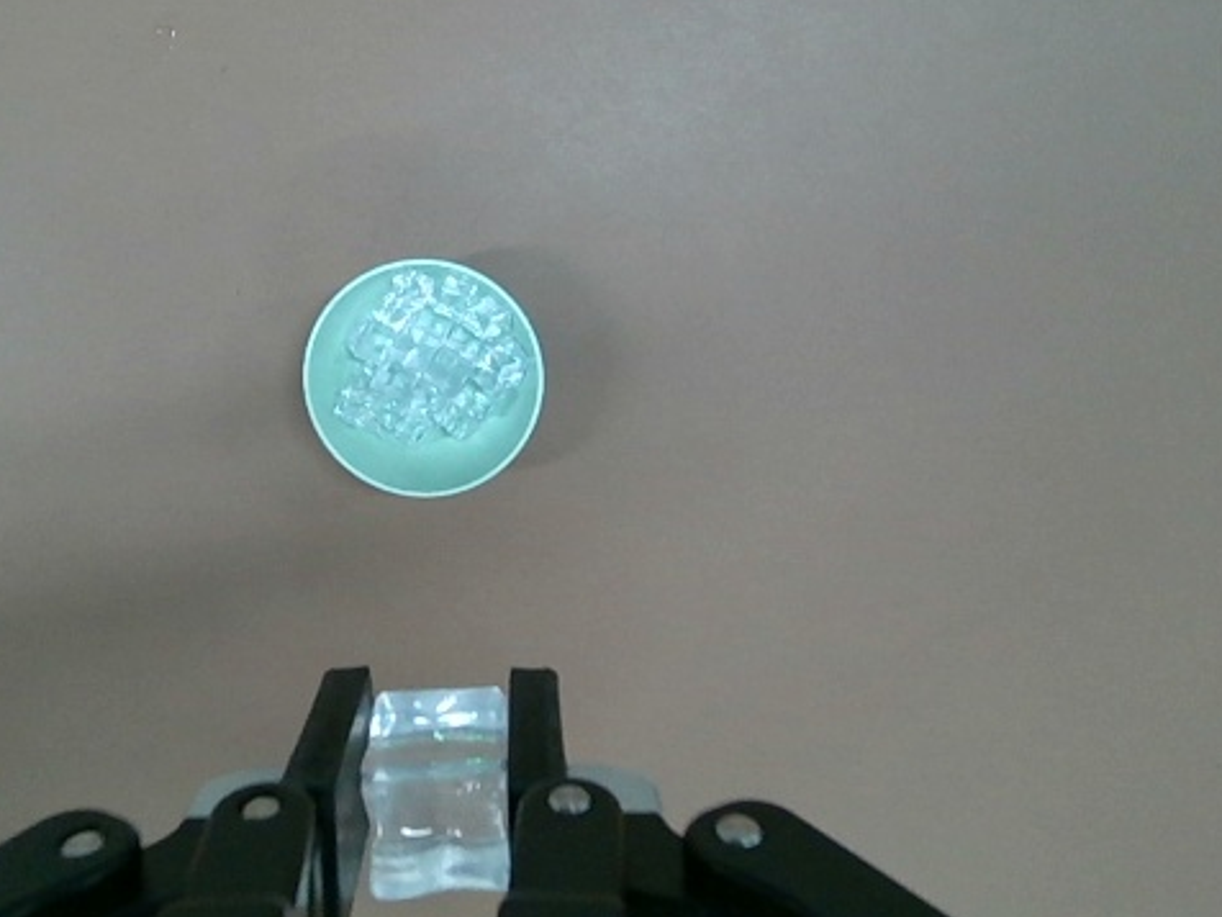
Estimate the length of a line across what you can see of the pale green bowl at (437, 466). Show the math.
Physical size ~ 13.5 cm
Opposite edges: (304, 378), (542, 378)
Apparent size = 542 - 304 = 238 px
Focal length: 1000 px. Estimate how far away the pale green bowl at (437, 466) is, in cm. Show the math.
Depth = focal length * physical size / apparent size = 1000 * 13.5 / 238 = 56.7 cm
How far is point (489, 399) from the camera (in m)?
0.582
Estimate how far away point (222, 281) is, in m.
0.604
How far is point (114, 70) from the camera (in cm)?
58.7
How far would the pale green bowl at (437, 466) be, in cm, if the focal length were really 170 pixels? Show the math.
Depth = focal length * physical size / apparent size = 170 * 13.5 / 238 = 9.6 cm
